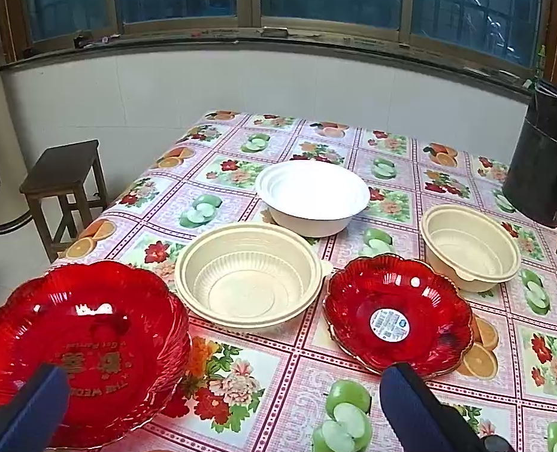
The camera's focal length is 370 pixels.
Input: i need the depth for the spot at (416, 166)
Measure in centimetres.
Output: 67.5
Input: What's the camera's distance to the spot at (348, 52)? Measure in centimetres.
Output: 126.9
Input: From where this photo was taken, how far away is the spot at (209, 258)? Measure in centimetres.
Output: 40.2
Input: camera to the spot at (9, 357) distance pls
Measure in centimetres.
Output: 26.1
Input: Are the camera and the spot at (408, 416) separated by more than 4 cm?
Output: Yes.
